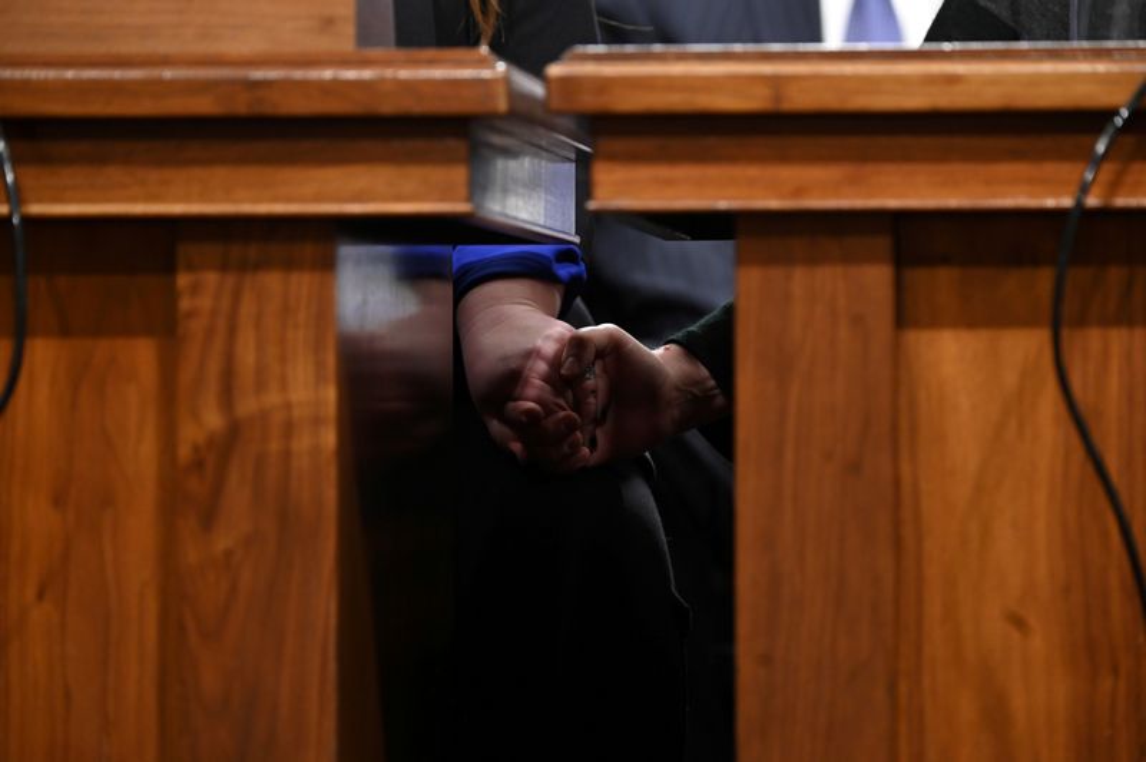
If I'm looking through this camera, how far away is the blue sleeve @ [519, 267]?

7.4 ft.

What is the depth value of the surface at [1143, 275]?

5.1 ft.

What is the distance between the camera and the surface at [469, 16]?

7.7 ft.

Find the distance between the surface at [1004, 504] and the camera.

5.1 ft.

